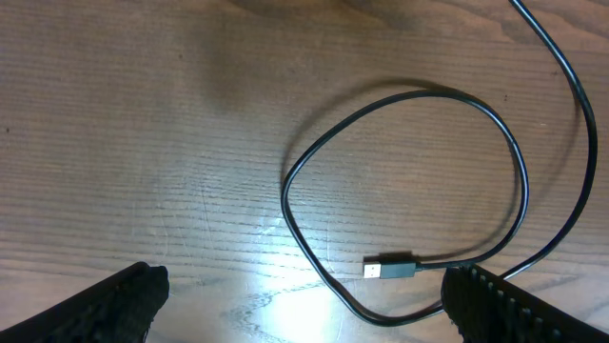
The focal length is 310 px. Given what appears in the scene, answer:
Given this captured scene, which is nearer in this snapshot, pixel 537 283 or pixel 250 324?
pixel 250 324

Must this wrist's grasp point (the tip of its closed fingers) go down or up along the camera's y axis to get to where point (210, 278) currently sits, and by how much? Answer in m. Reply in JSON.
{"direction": "down", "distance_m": 0.045}

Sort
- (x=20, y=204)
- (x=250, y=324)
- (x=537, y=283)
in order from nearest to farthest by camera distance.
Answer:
(x=20, y=204), (x=250, y=324), (x=537, y=283)

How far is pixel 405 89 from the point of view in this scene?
0.207 meters

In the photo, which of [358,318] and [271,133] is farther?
[358,318]

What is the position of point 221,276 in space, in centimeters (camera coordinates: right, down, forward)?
(-6.4, 7.8, 22.9)

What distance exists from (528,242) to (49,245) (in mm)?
361

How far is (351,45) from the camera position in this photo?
0.196 meters

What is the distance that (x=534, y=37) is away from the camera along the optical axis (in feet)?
0.680

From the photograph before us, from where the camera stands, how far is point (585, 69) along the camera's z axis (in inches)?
8.55

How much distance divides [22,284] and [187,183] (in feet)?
0.451

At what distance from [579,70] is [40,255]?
1.305 feet

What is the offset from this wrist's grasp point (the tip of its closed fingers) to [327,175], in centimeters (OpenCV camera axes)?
(1.5, -3.1, 12.2)

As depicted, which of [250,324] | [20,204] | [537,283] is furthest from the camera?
[537,283]

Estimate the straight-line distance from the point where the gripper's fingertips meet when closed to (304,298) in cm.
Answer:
16.1

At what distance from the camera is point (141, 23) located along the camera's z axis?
0.179 m

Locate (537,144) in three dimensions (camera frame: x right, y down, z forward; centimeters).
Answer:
(17.2, -2.1, 22.9)

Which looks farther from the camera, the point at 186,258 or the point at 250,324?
the point at 250,324

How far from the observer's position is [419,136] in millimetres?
217

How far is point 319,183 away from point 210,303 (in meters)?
0.124

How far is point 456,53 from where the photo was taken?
0.204 m

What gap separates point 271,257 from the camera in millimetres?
229

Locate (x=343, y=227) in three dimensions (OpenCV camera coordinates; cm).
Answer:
(2.7, 4.1, 22.9)

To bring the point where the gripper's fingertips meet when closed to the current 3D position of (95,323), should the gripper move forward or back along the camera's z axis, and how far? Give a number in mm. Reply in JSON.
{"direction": "back", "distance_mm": 25}

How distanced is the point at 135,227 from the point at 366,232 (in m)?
0.164

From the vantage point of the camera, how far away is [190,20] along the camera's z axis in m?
0.182

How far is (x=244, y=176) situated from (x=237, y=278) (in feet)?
0.261
